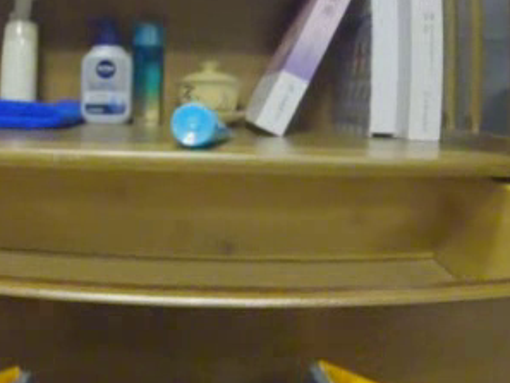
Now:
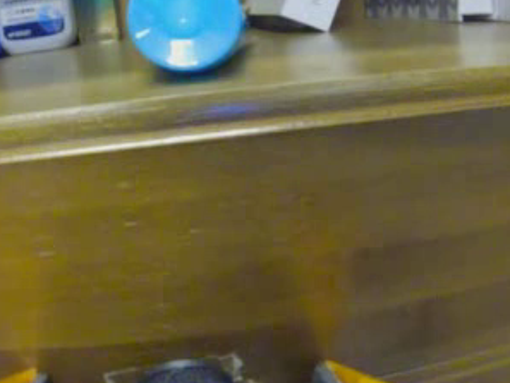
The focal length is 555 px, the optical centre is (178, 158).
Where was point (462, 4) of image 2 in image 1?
[373, 126]
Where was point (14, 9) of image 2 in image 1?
[94, 93]
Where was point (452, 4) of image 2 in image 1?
[367, 125]
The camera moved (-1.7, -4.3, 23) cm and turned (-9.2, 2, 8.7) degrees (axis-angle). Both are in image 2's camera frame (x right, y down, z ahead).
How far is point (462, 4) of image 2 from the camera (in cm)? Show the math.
Match in image 1: (373, 126)
Lens distortion: too large to triangulate
Estimated depth: about 31.3 cm
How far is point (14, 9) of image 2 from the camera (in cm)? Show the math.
Match in image 1: (94, 93)
Lens distortion: too large to triangulate
Estimated depth: about 40.6 cm
